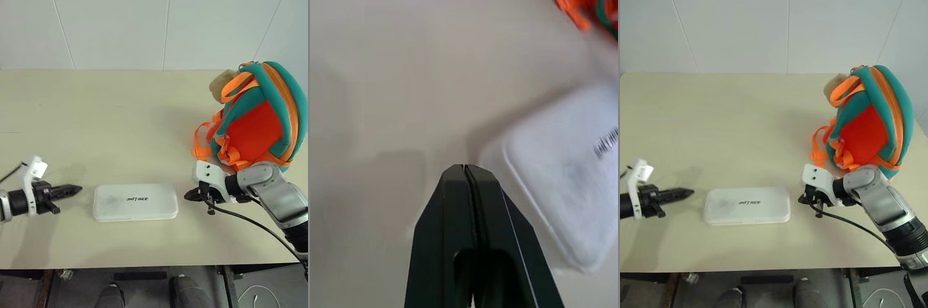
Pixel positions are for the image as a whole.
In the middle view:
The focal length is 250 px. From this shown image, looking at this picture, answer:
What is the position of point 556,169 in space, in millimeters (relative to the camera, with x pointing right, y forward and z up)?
(45, 126, -8)

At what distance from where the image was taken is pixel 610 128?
17.2 centimetres

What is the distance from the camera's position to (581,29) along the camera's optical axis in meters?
0.317

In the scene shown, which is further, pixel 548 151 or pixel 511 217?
pixel 548 151

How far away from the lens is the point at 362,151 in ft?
0.350

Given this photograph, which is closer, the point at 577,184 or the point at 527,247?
the point at 527,247

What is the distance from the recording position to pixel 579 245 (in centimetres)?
11.8

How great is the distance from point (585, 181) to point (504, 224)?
8.9cm

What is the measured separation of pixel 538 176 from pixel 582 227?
32mm

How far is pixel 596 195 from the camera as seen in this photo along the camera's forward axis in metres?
0.136

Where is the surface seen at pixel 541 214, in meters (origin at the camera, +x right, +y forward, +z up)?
(0.035, 0.116, -0.027)

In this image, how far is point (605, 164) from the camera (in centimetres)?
15.2

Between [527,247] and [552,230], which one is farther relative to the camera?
[552,230]

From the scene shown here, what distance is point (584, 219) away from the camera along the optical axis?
124mm

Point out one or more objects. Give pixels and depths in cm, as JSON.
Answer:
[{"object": "box", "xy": [581, 186], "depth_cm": 13.1}]

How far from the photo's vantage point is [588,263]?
11.9 centimetres

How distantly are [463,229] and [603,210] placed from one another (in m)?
0.104
